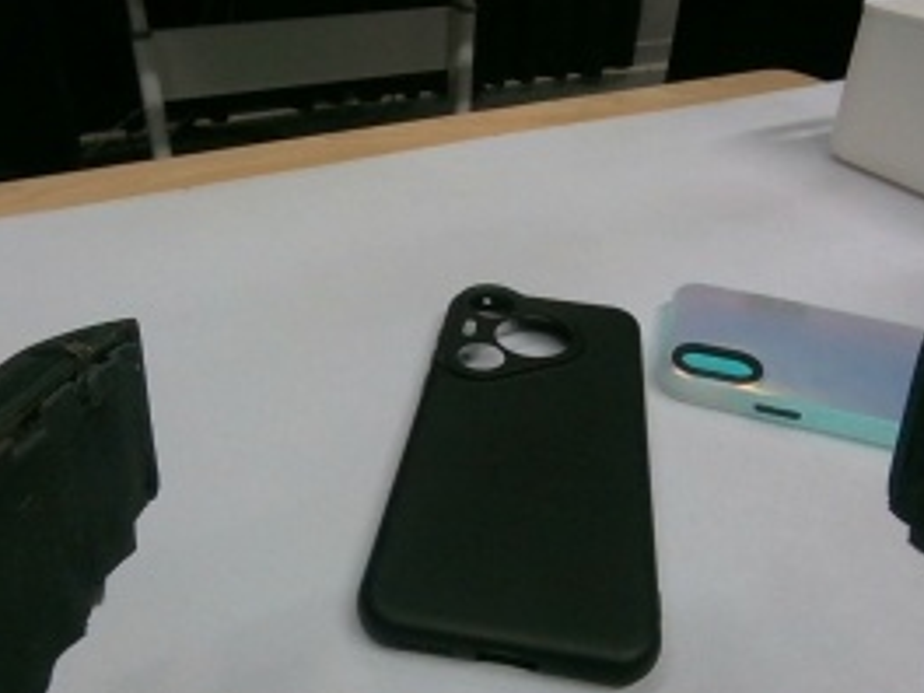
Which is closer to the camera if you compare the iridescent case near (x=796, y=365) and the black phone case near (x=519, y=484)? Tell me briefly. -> The black phone case is closest.
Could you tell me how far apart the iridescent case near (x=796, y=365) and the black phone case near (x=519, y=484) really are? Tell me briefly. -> approx 130 mm
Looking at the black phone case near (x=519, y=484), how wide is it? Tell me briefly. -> The black phone case near (x=519, y=484): about 74 mm.
